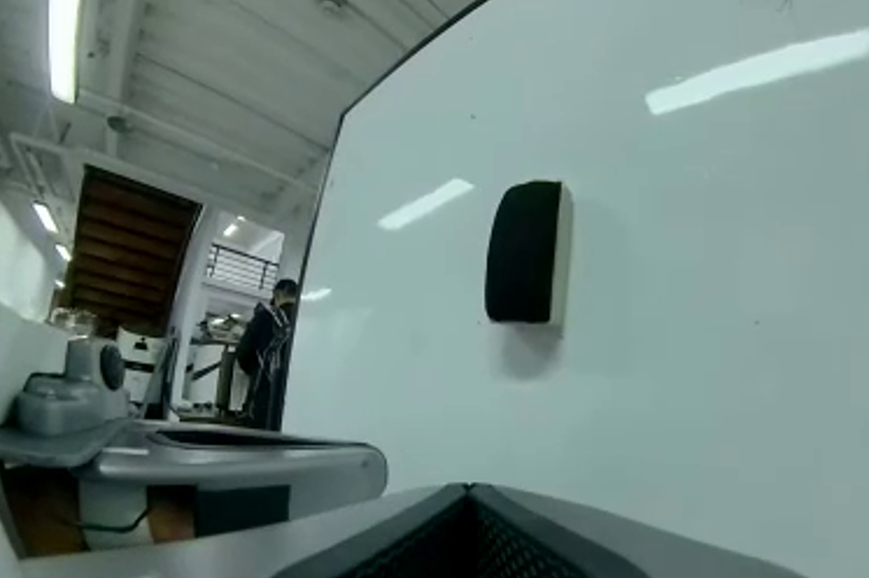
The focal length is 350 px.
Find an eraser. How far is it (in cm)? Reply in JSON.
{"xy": [525, 250], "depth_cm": 23.8}
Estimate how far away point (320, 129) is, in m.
2.163
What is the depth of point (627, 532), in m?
0.076
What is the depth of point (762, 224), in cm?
16.9
